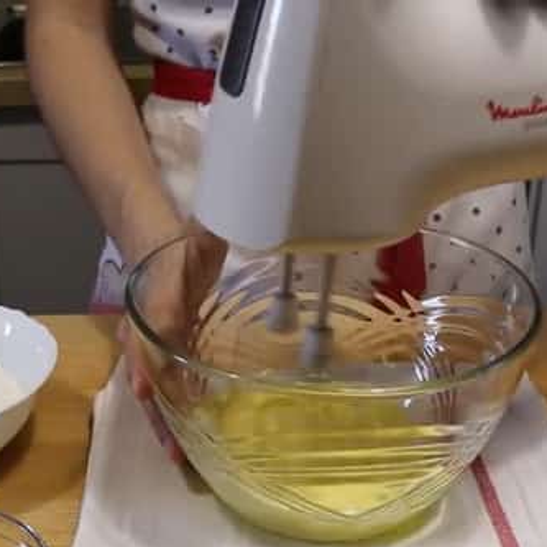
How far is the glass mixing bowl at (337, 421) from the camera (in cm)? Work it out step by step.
Edge pixels: (125, 318), (541, 318)
Actual size: about 24.3 cm
Size in the image = 541 - 125 = 416 px
Focal length: about 1040 px
Distance = focal length * actual size / size in the image = 1040 * 24.3 / 416 = 60.8 cm
